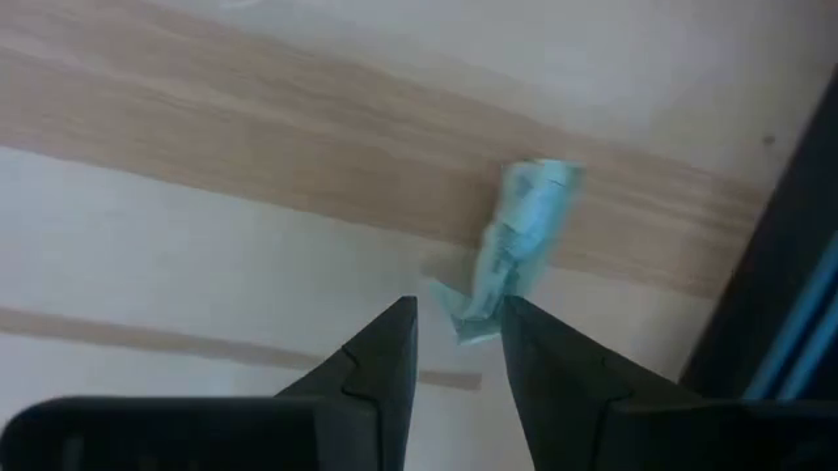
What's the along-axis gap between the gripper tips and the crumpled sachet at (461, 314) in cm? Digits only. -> 0.7
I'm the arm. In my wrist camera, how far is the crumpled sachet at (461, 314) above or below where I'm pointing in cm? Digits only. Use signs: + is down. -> 0.5
